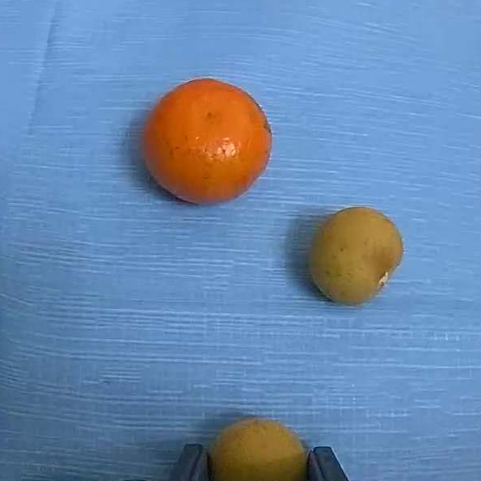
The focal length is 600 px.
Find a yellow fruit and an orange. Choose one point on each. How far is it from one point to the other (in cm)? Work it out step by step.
Yellow fruit: pixel (358, 247), depth ≈ 17.1 cm
Orange: pixel (205, 145), depth ≈ 16.6 cm
Difference in the image plane ≈ 5.2 cm
Depth difference = 17.1 − 16.6 = 0.5 cm
Straight-line distance = √(difference in the image plane² + depth difference²) = √(5.2² + 0.5²) = 5.2 cm
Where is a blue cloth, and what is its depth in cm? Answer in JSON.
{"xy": [70, 324], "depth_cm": 17.1}
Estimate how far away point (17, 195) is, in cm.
17.9
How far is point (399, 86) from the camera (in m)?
0.215
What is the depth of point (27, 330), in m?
0.166
